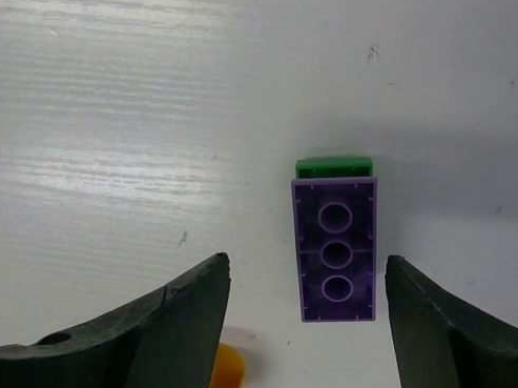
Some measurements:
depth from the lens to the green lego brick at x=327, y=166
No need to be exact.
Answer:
roughly 7 inches
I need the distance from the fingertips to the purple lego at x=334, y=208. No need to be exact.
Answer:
roughly 1 inch
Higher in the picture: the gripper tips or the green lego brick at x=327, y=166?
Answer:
the green lego brick at x=327, y=166
